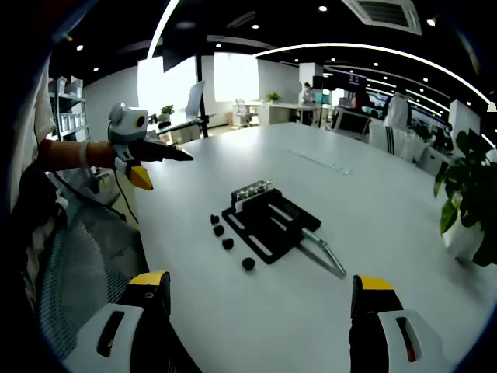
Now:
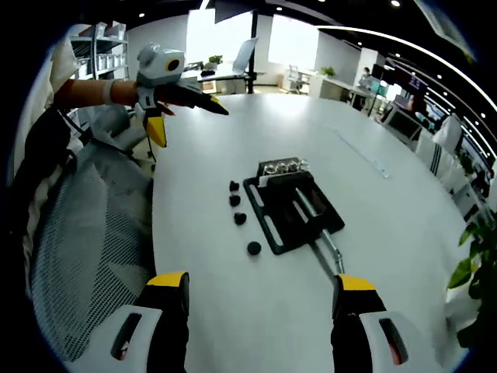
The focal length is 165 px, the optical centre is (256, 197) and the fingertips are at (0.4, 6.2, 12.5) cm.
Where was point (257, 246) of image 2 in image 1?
[251, 261]
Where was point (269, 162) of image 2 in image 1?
[239, 190]
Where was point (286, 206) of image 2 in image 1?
[265, 222]
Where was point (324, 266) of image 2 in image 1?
[315, 259]
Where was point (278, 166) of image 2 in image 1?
[248, 191]
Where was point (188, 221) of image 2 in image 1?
[182, 258]
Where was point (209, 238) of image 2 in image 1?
[205, 268]
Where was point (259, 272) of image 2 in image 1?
[257, 282]
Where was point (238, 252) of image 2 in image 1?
[234, 272]
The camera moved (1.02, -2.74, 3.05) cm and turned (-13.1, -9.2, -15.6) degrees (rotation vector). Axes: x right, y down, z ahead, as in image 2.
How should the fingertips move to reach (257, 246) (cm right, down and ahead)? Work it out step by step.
In image 1: (251, 261)
Lens distortion: small
Without the rotation = (251, 261) rotated by (13.1, 9.2, 15.6) degrees = (266, 221)
Disparity in y = 221 - 246 = -25 px
Pixels from centre = 221 - 197 = 24 px
Depth = (focal length * move down - pixels from centre * move ahead) / disparity = (165 * (-2.74) - 24 * 3.05) / (-25) = (-452.1 - 73.2) / (-25) = -525.3 / (-25) = 21.0 cm
Right of the camera ≈ 0.1 cm
Down from the camera ≈ 6.5 cm
Offset = (right, down, depth) - fingertips = (0.1, 6.5, 21.0) - (0.4, 6.2, 12.5) = (-0.3, 0.3, 8.5) cm
Between the fingers? no
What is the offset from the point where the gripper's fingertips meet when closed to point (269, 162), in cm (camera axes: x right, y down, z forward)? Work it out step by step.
In image 1: (239, 190)
Lens distortion: small
Without the rotation = (239, 190) rotated by (13.1, 9.2, 15.6) degrees = (273, 151)
Disparity in y = 151 - 162 = -11 px
Pixels from centre = 151 - 197 = -46 px
Depth = (focal length * move down - pixels from centre * move ahead) / disparity = (165 * (-2.74) - (-46) * 3.05) / (-11) = (-452.1 - (-140.3)) / (-11) = -311.8 / (-11) = 28.3 cm
Right of the camera = (x - centre x) * depth / focal length = (269 - 256) * 28.3 / 165 = 2.2 cm
Down from the camera = (y - centre y) * depth / focal length = (162 - 197) * 28.3 / 165 = -6.0 cm
Offset = (right, down, depth) - fingertips = (2.2, -6.0, 28.3) - (0.4, 6.2, 12.5) = (1.8, -12.2, 15.8) cm
Between the fingers? no
